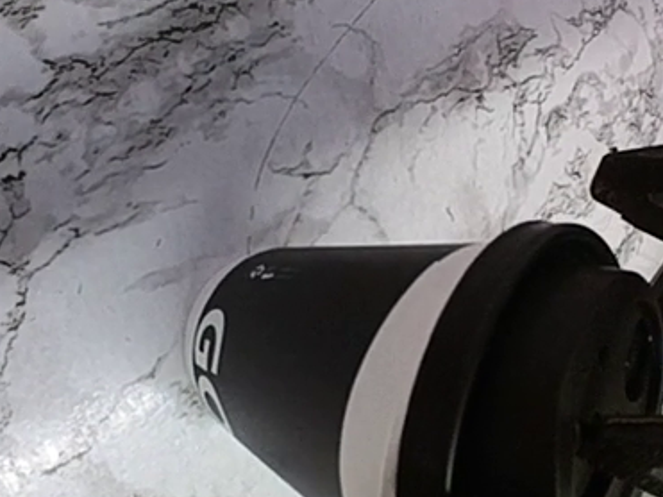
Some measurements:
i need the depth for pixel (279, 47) 7.9 inches.
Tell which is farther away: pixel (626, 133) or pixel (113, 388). Pixel (626, 133).
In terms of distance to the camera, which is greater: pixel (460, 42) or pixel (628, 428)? Pixel (460, 42).
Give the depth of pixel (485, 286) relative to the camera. 3.9 inches.
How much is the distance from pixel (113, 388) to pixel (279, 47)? 4.9 inches.
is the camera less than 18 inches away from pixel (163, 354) Yes.
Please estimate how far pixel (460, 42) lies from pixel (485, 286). 7.6 inches.
